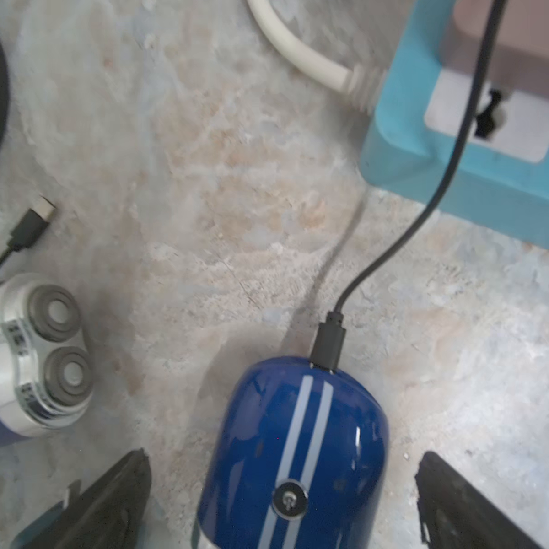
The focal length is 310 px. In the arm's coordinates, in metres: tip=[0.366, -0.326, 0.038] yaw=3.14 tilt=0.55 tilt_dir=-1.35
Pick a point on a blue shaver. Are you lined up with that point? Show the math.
Blue shaver: at (299, 427)
Going straight down, the gripper lands at: (282, 462)
Offset right in the image ~ 0.006 m
Offset up in the image ~ 0.013 m
Image right, in the arm's axes = (cos(yaw), sin(yaw)) = (cos(3.14), sin(3.14)) = (-1.000, 0.002)
Image up, in the arm's axes = (-sin(yaw), cos(yaw)) = (-0.002, -1.000)
Move = offset right * image right + offset up * image up = 0.006 * (-1.000, 0.002) + 0.013 * (-0.002, -1.000) = (-0.006, -0.013) m
Target = tip + move = (0.366, -0.326) + (-0.006, -0.013) = (0.360, -0.339) m
Distance to move = sqrt((-0.006)**2 + (-0.013)**2) = 0.014 m
Lined up (within 0.02 m)? 0.014 < 0.02, so yes
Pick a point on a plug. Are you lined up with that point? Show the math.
Plug: at (328, 342)
Going straight down, the gripper lands at: (282, 462)
Offset right in the image ~ 0.015 m
Offset up in the image ~ 0.034 m
Image right, in the arm's axes = (cos(yaw), sin(yaw)) = (cos(3.14), sin(3.14)) = (-1.000, 0.002)
Image up, in the arm's axes = (-sin(yaw), cos(yaw)) = (-0.002, -1.000)
Move = offset right * image right + offset up * image up = 0.015 * (-1.000, 0.002) + 0.034 * (-0.002, -1.000) = (-0.015, -0.034) m
Target = tip + move = (0.366, -0.326) + (-0.015, -0.034) = (0.351, -0.360) m
Distance to move = sqrt((-0.015)**2 + (-0.034)**2) = 0.037 m
Lined up (within 0.02 m)? 0.037 >= 0.02, so no
